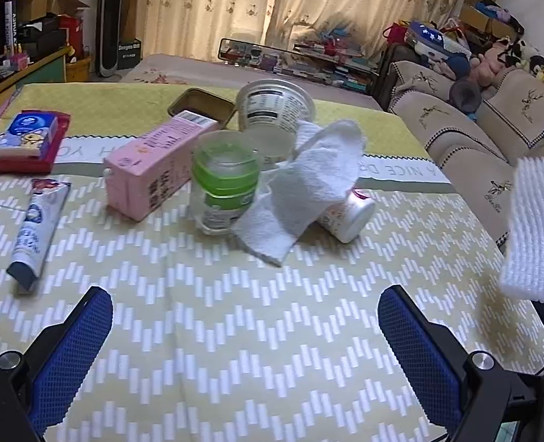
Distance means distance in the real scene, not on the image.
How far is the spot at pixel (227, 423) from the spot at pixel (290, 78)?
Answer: 96.0 inches
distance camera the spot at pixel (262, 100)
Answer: 13.0 inches
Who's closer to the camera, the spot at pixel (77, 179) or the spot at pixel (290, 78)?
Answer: The spot at pixel (77, 179)
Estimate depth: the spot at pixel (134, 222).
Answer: 10.1 inches
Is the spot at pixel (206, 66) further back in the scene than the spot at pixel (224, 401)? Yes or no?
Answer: Yes
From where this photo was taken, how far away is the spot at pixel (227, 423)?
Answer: 6.5 inches
